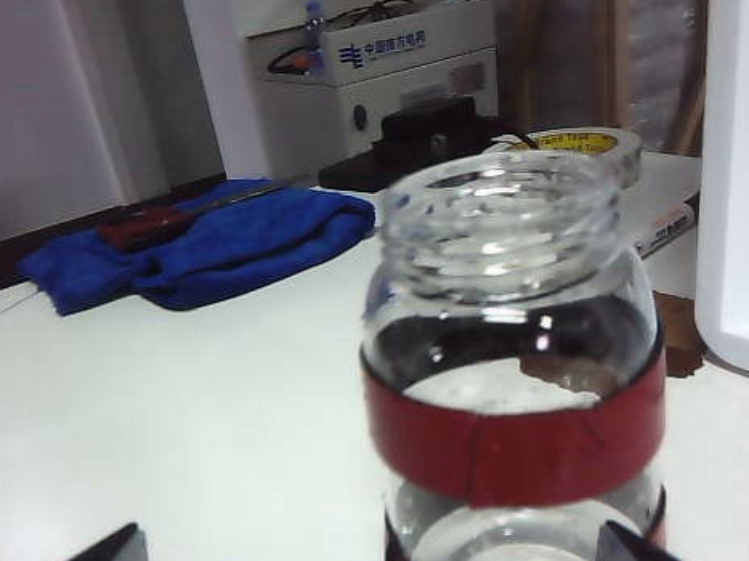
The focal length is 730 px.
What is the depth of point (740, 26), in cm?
25.9
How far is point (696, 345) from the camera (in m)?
0.341
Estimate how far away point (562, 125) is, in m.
1.974
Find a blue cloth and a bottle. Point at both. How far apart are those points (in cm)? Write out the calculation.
Blue cloth: at (254, 242), depth ≈ 48.9 cm
Bottle: at (514, 359), depth ≈ 13.0 cm
Gap in the image plane ≈ 12.2 cm
Depth gap = 48.9 − 13.0 = 35.9 cm
Total distance = √(gap in the image plane² + depth gap²) = √(12.2² + 35.9²) = 37.9 cm
